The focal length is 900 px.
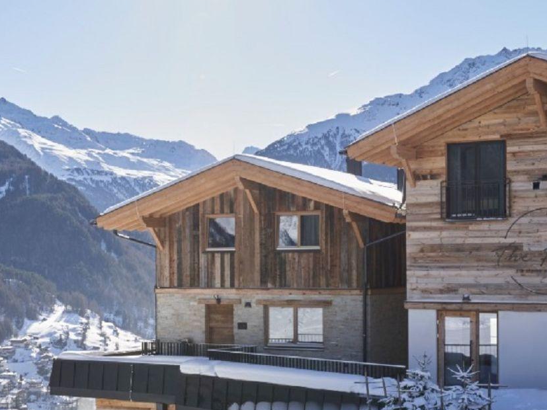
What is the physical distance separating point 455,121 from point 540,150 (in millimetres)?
1800

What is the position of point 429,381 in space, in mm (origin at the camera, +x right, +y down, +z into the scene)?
(2898, 3306, 17061)

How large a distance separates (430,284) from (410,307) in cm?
69

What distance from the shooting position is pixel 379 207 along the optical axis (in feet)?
73.6

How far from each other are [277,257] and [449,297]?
5.76 m

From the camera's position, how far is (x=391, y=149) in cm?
2020

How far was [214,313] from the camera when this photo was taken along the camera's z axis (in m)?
24.8

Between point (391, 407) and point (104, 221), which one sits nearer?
point (391, 407)

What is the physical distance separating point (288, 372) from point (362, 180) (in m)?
10.1

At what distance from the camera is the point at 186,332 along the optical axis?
2479 cm

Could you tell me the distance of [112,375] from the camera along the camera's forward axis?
22.4 meters

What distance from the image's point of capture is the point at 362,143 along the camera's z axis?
67.3ft

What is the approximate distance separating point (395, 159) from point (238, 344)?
6979 mm

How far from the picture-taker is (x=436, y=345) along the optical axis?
64.2 ft

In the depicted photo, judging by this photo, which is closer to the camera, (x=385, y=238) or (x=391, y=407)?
(x=391, y=407)

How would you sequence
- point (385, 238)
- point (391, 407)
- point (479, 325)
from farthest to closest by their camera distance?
point (385, 238), point (479, 325), point (391, 407)

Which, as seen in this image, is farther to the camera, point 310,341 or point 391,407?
point 310,341

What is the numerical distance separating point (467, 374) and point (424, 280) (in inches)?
87.9

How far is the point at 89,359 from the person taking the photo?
896 inches

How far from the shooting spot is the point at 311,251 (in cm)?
2358

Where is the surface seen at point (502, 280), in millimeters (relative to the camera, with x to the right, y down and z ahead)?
(4687, 1560, 18945)

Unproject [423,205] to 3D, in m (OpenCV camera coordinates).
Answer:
(3.21, 0.03, 19.72)

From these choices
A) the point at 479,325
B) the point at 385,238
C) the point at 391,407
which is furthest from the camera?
the point at 385,238
